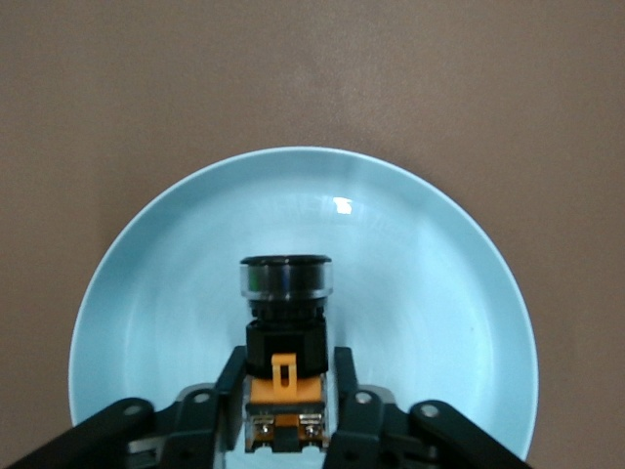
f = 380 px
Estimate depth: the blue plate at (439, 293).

About 6.4 in from the camera.

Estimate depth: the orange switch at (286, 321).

About 5.2 in from the camera.

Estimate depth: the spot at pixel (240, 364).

About 5.6 in from the camera.

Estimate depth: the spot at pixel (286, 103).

About 6.5 in from the camera.

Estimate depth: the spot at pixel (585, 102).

About 6.5 in from the camera.

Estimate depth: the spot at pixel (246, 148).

About 6.6 in from the camera.

